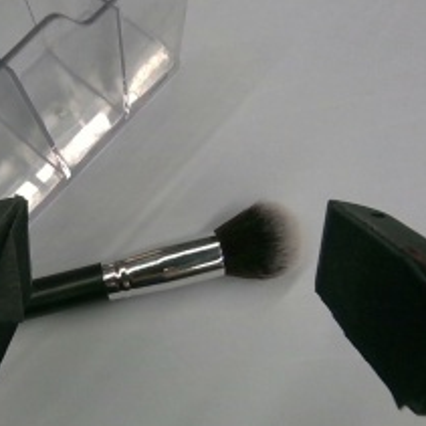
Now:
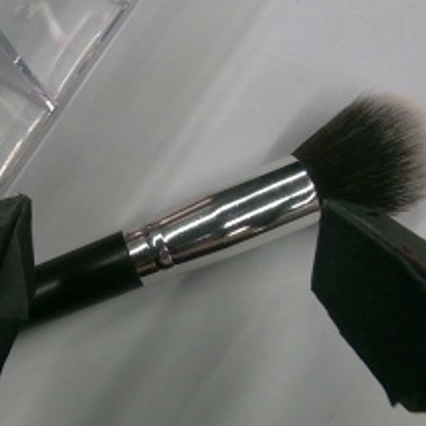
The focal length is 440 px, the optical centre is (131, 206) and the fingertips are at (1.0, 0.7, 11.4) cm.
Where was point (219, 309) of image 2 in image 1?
[157, 324]
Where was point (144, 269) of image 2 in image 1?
[111, 289]
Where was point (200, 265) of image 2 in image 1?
[148, 292]
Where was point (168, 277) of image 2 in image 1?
[126, 297]
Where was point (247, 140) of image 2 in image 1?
[189, 217]
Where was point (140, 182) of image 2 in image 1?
[117, 234]
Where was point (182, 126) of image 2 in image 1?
[151, 201]
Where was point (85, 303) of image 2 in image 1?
[70, 306]
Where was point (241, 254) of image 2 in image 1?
[175, 289]
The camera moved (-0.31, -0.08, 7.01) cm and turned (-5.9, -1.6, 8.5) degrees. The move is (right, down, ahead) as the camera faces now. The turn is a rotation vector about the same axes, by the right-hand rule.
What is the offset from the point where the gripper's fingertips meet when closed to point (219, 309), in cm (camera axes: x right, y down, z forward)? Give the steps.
Match in image 1: (157, 324)
Lens distortion: small
Corrected for the turn = (157, 324) rotated by (5.9, 1.6, -8.5) degrees = (182, 271)
Disparity in y = 271 - 309 = -38 px
Pixels from centre = 271 - 206 = 65 px
Depth = (focal length * move down - pixels from centre * move ahead) / disparity = (440 * (-0.08) - 65 * 7.01) / (-38) = (-35.2 - 455.65) / (-38) = -490.85 / (-38) = 12.9 cm
Right of the camera = (x - centre x) * depth / focal length = (219 - 131) * 12.9 / 440 = 2.6 cm
Down from the camera = (y - centre y) * depth / focal length = (309 - 206) * 12.9 / 440 = 3.0 cm
Offset = (right, down, depth) - fingertips = (2.6, 3.0, 12.9) - (1.0, 0.7, 11.4) = (1.6, 2.3, 1.5) cm
Would the fingertips close on that exact spot? no
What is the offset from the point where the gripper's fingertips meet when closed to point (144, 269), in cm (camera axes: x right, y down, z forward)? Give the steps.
Match in image 1: (111, 289)
Lens distortion: small
Corrected for the turn = (111, 289) rotated by (5.9, 1.6, -8.5) degrees = (132, 244)
Disparity in y = 244 - 269 = -25 px
Pixels from centre = 244 - 206 = 38 px
Depth = (focal length * move down - pixels from centre * move ahead) / disparity = (440 * (-0.08) - 38 * 7.01) / (-25) = (-35.2 - 266.38) / (-25) = -301.58 / (-25) = 12.1 cm
Right of the camera = (x - centre x) * depth / focal length = (144 - 131) * 12.1 / 440 = 0.4 cm
Down from the camera = (y - centre y) * depth / focal length = (269 - 206) * 12.1 / 440 = 1.7 cm
Offset = (right, down, depth) - fingertips = (0.4, 1.7, 12.1) - (1.0, 0.7, 11.4) = (-0.6, 1.0, 0.7) cm
Would the fingertips close on that exact spot? maybe
